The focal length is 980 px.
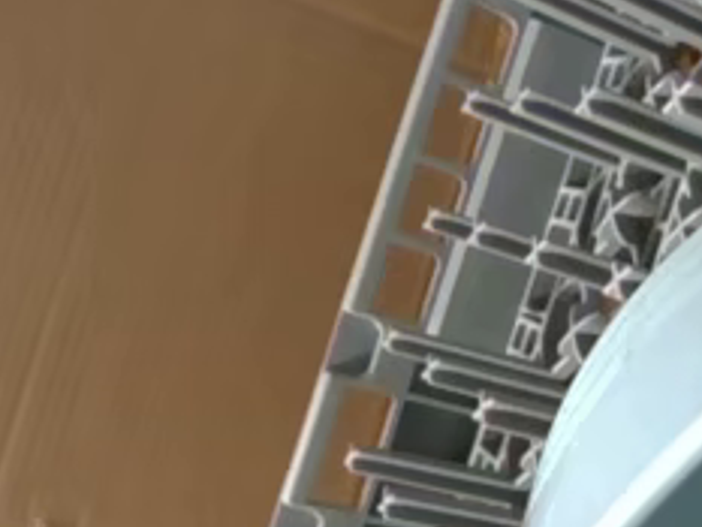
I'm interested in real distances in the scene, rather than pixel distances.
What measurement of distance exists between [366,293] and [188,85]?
22.1 centimetres

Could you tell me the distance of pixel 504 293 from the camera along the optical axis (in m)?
0.475

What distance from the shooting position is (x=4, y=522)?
63.1cm

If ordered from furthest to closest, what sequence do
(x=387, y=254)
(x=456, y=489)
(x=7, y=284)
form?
(x=7, y=284) → (x=387, y=254) → (x=456, y=489)

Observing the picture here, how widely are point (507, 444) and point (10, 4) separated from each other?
37.7 centimetres

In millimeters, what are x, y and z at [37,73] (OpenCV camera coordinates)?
(-179, -111, 596)

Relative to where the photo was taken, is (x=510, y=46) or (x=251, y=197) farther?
(x=251, y=197)

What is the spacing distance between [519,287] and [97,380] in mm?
288

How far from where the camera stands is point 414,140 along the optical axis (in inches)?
18.08

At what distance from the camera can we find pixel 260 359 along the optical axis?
2.138 ft

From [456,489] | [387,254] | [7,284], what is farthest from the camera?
[7,284]

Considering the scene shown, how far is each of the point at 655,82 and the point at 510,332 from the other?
14.1 cm

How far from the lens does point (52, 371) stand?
0.623 m

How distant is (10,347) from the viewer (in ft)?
2.021

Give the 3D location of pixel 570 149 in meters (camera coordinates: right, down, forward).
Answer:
(0.096, -0.050, 0.417)

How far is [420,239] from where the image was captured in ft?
1.532

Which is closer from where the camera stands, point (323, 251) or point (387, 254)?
point (387, 254)

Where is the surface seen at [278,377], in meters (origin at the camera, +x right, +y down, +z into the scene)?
(-0.044, 0.075, 0.656)

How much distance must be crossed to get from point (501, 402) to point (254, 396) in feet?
0.811

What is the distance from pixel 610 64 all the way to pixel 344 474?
23.6cm

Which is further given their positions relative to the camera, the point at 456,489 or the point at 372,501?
the point at 372,501

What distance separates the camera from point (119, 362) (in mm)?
631

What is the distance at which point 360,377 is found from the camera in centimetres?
47.0
